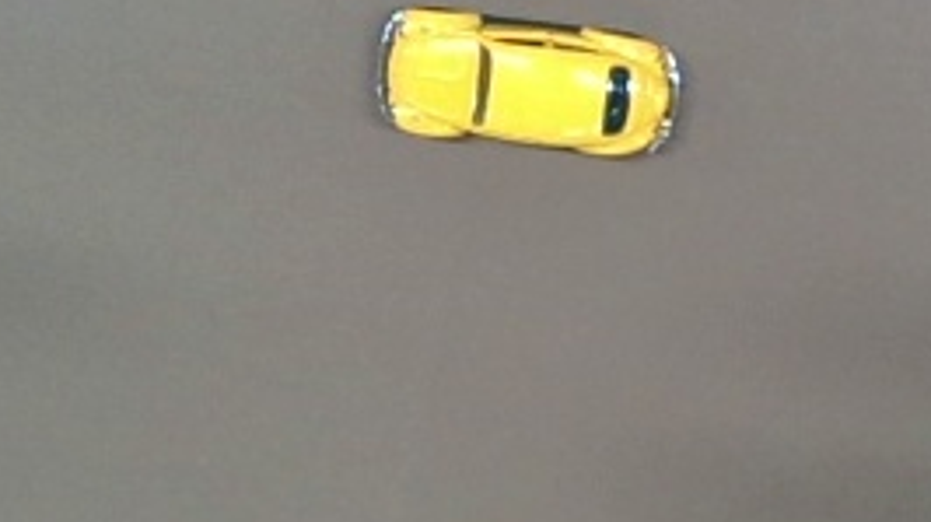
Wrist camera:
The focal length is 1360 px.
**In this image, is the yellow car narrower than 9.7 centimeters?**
yes

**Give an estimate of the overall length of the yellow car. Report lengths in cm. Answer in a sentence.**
Lengthwise, the yellow car comes in at around 11.2 centimeters.

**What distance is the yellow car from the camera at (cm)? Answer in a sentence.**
The range from the camera to the yellow car is 49.6 centimeters.

